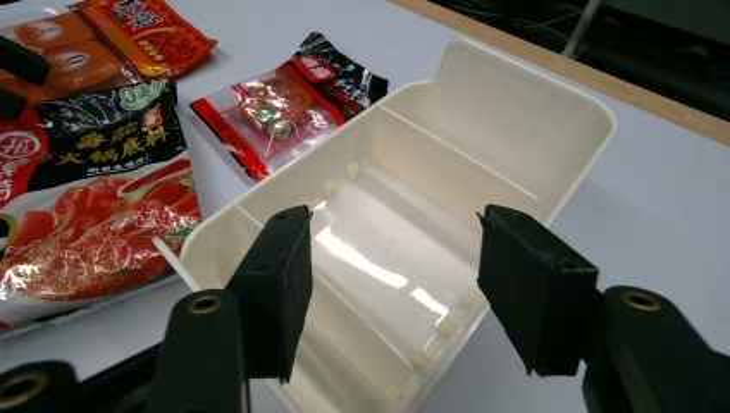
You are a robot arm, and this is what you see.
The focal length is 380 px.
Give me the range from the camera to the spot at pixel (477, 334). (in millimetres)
Looks like 229 mm.
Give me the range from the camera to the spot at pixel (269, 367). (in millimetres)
Looks like 74 mm.
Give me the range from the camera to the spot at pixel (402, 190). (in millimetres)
Looks like 288 mm.
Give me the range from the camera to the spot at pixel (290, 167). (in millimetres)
Looks like 234 mm.
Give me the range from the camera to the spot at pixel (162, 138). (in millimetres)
Looks like 282 mm.
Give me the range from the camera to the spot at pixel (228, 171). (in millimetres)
Looks like 298 mm.
